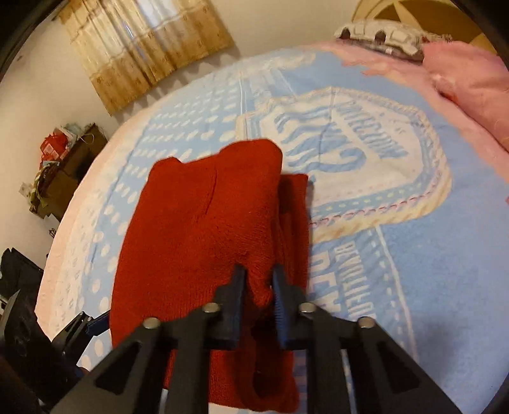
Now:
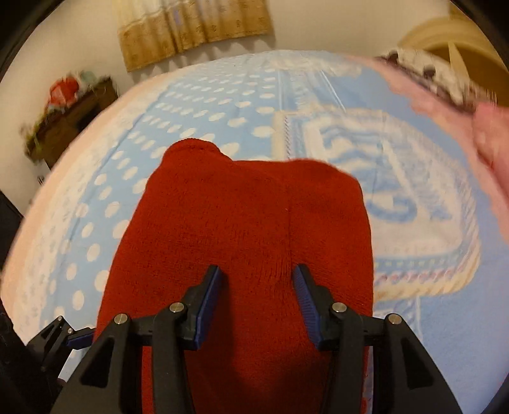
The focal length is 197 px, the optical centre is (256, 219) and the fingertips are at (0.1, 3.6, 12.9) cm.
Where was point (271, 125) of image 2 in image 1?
[234, 128]
